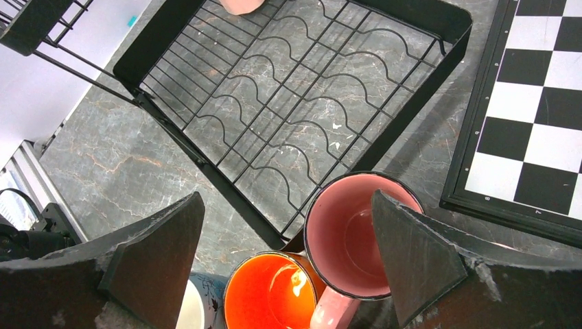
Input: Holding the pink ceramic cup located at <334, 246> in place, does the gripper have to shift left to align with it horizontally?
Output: no
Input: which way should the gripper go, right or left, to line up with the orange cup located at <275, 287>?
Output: left
